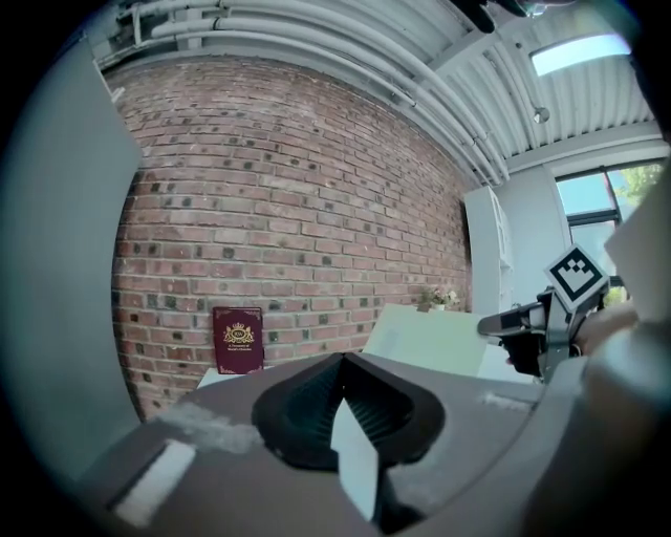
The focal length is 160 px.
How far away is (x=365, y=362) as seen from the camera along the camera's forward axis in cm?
9.4

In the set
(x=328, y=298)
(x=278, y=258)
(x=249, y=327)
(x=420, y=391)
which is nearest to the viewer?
(x=420, y=391)

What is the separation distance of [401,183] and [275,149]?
0.718m

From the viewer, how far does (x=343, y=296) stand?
2.143ft

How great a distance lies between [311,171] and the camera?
0.607 m

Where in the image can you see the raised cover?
(430,341)

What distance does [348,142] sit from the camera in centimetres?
70.0

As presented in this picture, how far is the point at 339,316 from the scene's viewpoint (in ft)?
2.099

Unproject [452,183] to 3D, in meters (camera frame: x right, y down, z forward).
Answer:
(1.073, -0.866, 1.212)

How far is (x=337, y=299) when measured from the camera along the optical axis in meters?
0.639

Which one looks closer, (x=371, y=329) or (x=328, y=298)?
(x=328, y=298)

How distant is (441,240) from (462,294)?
1.779 ft

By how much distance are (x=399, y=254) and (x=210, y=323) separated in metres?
0.886

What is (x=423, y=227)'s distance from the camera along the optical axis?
91.9 cm

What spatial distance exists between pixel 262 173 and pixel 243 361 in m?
0.679

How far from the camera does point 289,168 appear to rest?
565 millimetres

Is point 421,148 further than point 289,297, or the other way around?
point 421,148

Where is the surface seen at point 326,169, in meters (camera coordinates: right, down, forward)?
(-0.064, -0.470, 0.639)
